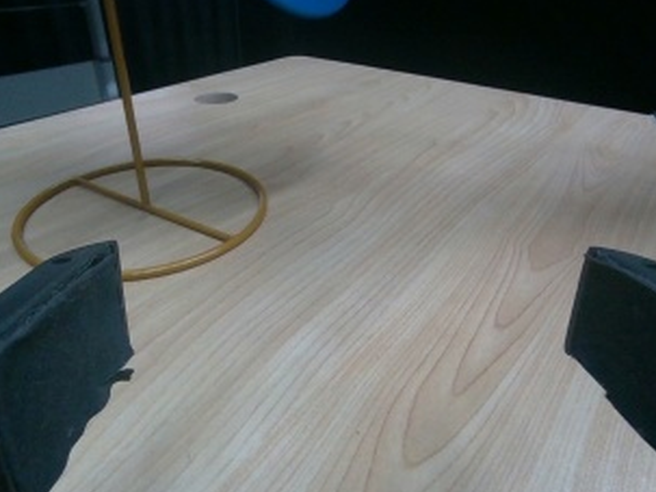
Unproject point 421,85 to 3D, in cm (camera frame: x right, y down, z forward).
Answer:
(11.7, -20.3, 60.3)

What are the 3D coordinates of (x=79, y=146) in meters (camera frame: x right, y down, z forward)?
(-0.220, -0.088, 0.404)

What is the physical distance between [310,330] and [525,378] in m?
0.09

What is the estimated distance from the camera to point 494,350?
0.21 m

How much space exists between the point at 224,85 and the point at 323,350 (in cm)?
46.9

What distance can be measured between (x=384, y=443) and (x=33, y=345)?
13.6cm

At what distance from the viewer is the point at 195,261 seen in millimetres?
257

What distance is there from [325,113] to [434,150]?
139 millimetres

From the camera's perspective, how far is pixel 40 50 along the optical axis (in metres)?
1.65

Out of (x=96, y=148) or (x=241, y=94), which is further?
(x=241, y=94)

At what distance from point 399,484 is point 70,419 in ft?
0.39

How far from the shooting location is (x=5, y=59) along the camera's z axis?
5.179ft

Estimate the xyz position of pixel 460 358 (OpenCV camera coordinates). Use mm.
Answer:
(57, 49, 207)

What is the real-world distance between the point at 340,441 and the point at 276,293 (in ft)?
0.29

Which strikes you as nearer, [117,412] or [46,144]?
[117,412]

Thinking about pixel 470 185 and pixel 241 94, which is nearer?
pixel 470 185

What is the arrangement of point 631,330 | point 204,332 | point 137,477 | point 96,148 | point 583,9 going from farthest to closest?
point 583,9, point 96,148, point 204,332, point 137,477, point 631,330

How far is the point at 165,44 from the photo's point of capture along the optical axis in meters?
2.32

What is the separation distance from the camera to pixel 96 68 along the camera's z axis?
5.472 feet

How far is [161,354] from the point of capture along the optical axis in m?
0.20

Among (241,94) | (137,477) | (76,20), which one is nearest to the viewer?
(137,477)

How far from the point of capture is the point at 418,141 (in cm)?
43.3

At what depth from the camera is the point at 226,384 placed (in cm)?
18.9
